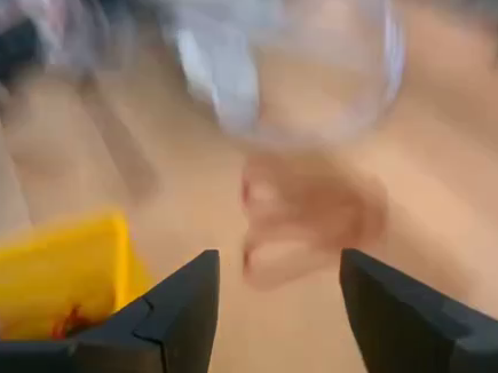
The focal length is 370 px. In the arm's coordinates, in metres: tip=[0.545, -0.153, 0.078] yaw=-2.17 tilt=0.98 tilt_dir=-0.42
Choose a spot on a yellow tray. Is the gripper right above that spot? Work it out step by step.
Yellow tray: at (50, 282)
Spot straight below the gripper: (318, 336)
Error right in the image ≈ -0.128 m
Error up in the image ≈ 0.025 m
Image right, in the arm's axes = (cos(yaw), sin(yaw)) = (cos(-2.17), sin(-2.17)) = (-0.564, -0.826)
Image up, in the arm's axes = (-sin(yaw), cos(yaw)) = (0.826, -0.564)
Move = error right × image right + error up × image up = -0.128 × (-0.564, -0.826) + 0.025 × (0.826, -0.564) = (0.093, 0.092) m
Goal = tip + move = (0.545, -0.153) + (0.093, 0.092) = (0.638, -0.061) m
Distance to move = √(0.093² + 0.092²) = 0.131 m
Lined up (within 0.02 m)? 0.131 ≥ 0.02, so no
